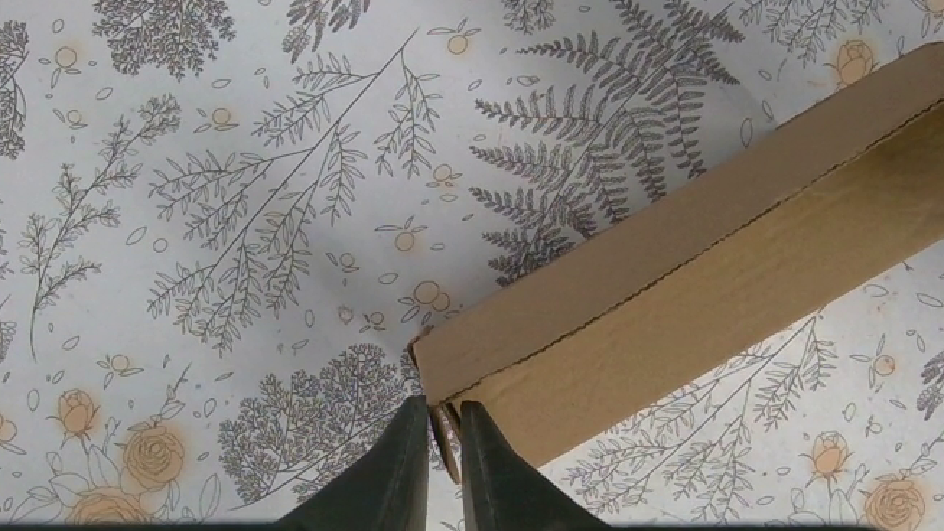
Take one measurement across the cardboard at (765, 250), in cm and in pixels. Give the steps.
Actual size ≈ 5.1 cm
Opposite edges: (718, 166), (803, 315)
Apparent size = √((803 − 718)² + (315 − 166)²) = 172 px
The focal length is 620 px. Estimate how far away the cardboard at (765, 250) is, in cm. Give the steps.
Distance from the camera = focal length × actual size / apparent size = 620 × 5.1 / 172 = 18.4 cm
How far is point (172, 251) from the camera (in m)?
0.27
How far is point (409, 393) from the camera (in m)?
0.27
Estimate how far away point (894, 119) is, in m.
0.16
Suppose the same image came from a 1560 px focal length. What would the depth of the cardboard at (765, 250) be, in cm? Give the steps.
Distance from the camera = focal length × actual size / apparent size = 1560 × 5.1 / 172 = 46.3 cm
